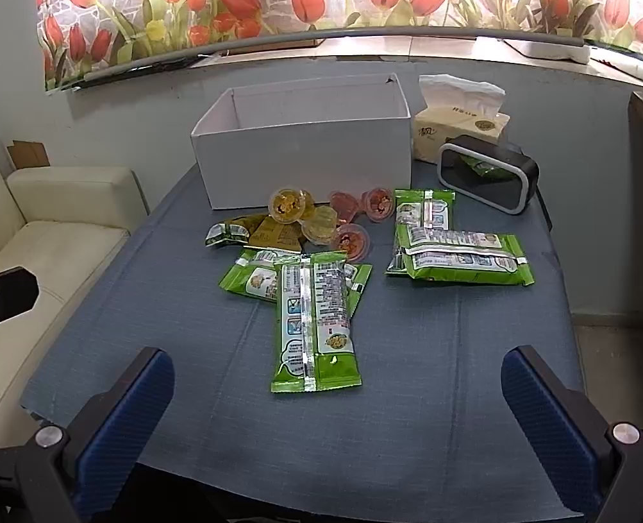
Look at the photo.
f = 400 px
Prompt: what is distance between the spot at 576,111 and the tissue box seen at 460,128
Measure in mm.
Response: Looks like 331 mm.

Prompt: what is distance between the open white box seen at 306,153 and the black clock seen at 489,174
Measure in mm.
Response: Looks like 239 mm.

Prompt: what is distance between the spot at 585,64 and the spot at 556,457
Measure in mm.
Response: Looks like 859 mm.

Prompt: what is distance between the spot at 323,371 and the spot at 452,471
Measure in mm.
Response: Looks like 142 mm.

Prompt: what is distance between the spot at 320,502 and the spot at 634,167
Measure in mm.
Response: Looks like 871 mm.

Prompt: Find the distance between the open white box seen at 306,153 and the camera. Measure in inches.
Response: That's 19.3 in.

